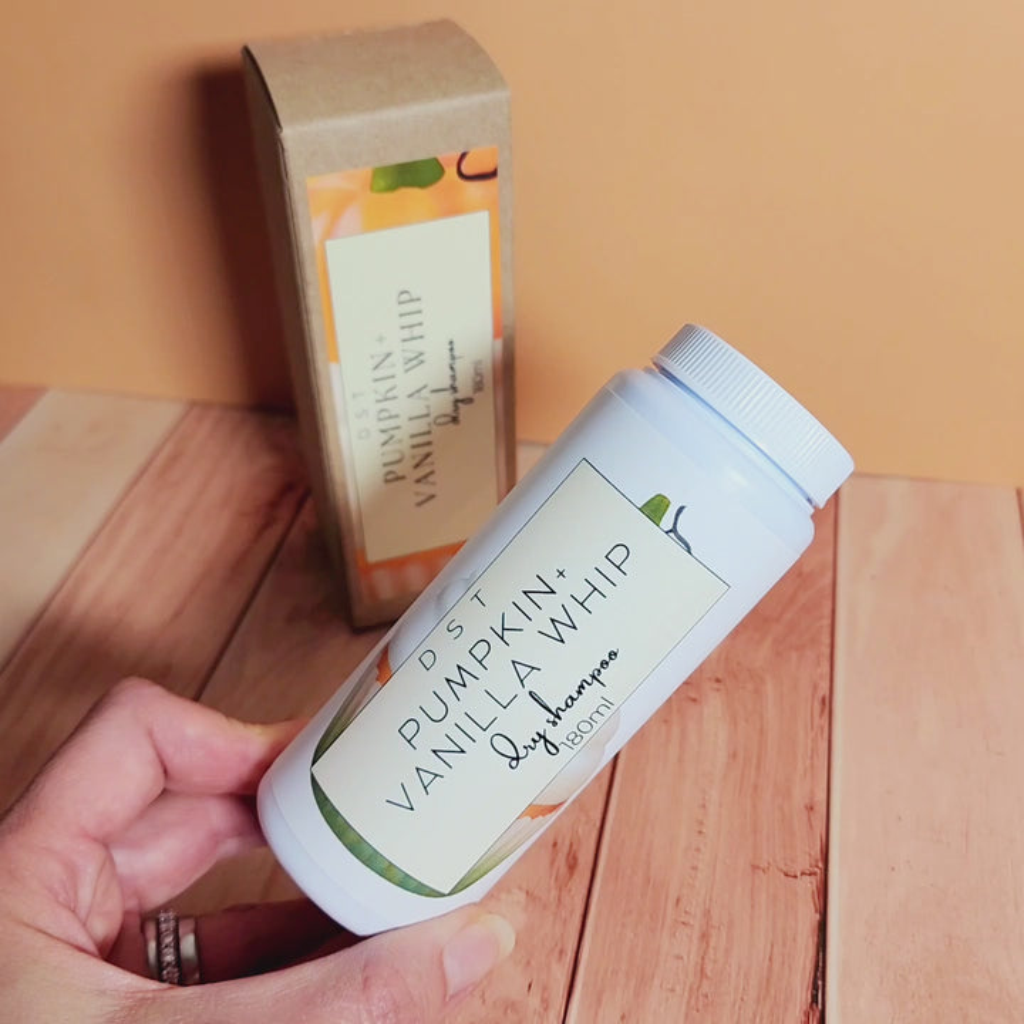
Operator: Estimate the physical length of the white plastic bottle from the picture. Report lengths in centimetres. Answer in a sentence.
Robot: The true length of the white plastic bottle, not its pixel size, is 13.9 cm.
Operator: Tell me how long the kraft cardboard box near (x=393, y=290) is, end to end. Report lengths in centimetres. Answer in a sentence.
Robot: The longest visible dimension of the kraft cardboard box near (x=393, y=290) is 14.0 cm.
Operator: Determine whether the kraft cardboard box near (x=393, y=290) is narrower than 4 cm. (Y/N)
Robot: N.
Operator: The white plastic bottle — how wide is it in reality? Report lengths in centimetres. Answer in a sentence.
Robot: A grasp on the white plastic bottle requires a jaw opening of about 5.0 cm.
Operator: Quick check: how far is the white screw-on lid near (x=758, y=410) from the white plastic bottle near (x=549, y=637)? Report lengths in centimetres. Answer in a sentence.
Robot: The white screw-on lid near (x=758, y=410) and the white plastic bottle near (x=549, y=637) sit about 6.1 cm from each other.
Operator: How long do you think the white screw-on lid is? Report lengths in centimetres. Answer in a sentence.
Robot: The span of the white screw-on lid along its longest direction is 4.3 cm.
